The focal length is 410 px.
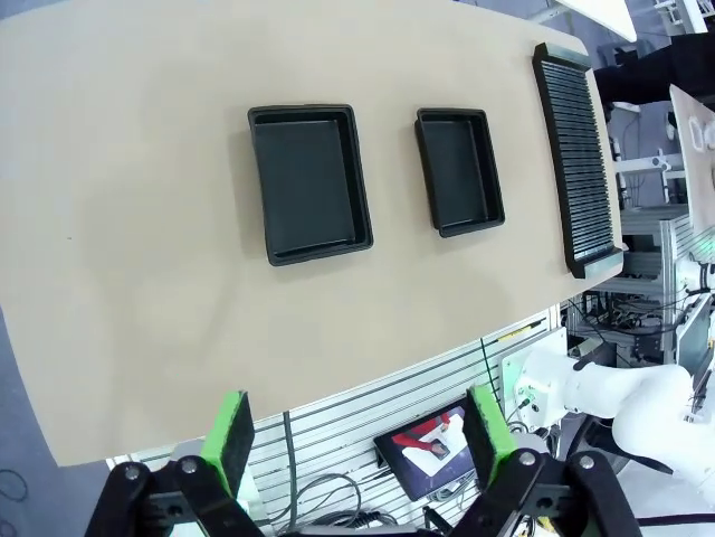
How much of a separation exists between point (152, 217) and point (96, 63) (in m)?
0.22

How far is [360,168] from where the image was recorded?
50.5 centimetres

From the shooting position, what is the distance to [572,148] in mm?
716

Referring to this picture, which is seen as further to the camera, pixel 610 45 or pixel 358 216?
pixel 610 45

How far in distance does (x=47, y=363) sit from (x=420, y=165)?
0.57 metres

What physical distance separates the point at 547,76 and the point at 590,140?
17.9 cm

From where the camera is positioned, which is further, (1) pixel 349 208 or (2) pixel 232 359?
(1) pixel 349 208

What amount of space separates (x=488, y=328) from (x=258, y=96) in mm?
508

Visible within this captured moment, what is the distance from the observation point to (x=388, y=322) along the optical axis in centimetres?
56.9

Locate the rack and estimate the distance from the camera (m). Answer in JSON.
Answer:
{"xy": [578, 157], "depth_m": 0.723}

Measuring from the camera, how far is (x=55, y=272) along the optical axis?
1.228 ft

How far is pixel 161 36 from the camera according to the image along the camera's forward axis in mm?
404

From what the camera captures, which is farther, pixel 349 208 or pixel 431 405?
pixel 431 405

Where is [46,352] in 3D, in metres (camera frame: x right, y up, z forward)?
(-0.371, -0.095, 0.371)

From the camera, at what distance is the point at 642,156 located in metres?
2.51

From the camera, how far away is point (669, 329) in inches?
55.63

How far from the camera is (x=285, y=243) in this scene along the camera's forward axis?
494mm

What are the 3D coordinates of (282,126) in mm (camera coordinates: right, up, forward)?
(-96, 186, 483)
